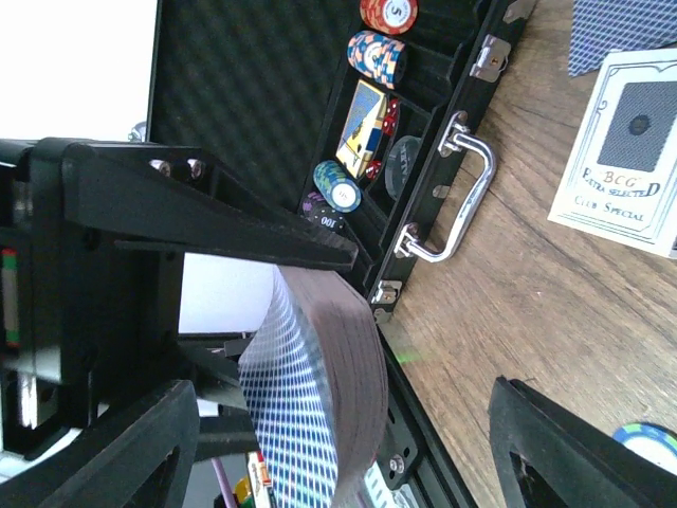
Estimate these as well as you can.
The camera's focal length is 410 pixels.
**Moving sideways, through which edge could the white card box located at (617, 191) leave the frame after the shorter trip: left or right?**
right

**Is it true that the shiny metal handle is anywhere but the right half of the image?**
no

**Where should a highlight box go to cover the shiny metal handle, right or left?**
right

**To get the white card box located at (617, 191) out of the picture by the shortest sideways route, do I slide it left or right?**
right

